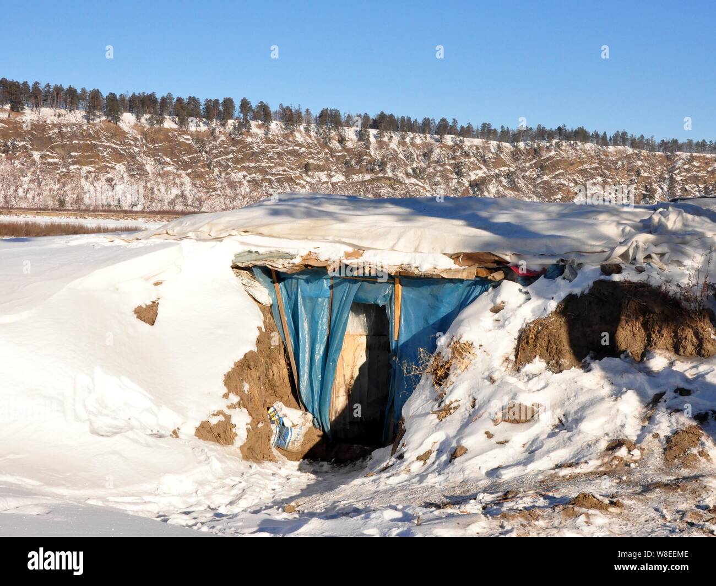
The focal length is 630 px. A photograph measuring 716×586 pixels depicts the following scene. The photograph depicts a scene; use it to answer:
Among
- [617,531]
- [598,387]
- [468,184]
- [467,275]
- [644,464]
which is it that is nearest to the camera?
[617,531]

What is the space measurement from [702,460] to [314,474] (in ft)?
13.7

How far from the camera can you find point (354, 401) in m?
8.43

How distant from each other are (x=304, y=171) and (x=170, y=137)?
9661 millimetres

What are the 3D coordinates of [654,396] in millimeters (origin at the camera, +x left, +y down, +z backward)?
(-2387, 830, -5102)

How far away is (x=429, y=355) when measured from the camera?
23.0ft

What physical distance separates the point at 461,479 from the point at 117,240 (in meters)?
6.54

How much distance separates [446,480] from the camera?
4.93 meters

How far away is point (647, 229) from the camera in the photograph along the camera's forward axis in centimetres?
683

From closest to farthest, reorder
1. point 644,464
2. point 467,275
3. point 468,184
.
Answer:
point 644,464 < point 467,275 < point 468,184

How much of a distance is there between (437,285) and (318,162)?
37.0 metres

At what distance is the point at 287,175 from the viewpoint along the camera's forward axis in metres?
41.2

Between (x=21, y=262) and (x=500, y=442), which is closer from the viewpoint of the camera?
(x=500, y=442)

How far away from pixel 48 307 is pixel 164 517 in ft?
9.81

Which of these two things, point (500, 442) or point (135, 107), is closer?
point (500, 442)

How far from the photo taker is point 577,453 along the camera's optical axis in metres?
4.79

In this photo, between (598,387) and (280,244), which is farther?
(280,244)

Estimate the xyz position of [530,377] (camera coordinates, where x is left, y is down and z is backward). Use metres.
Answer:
(-1.60, 0.79, -5.89)

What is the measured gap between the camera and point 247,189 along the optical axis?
39281mm

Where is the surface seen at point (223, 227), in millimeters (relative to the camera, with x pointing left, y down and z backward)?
(1807, -880, -8492)

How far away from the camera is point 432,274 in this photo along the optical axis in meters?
7.32

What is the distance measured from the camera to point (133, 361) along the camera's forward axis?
22.9 feet

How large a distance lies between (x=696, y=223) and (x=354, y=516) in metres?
4.90
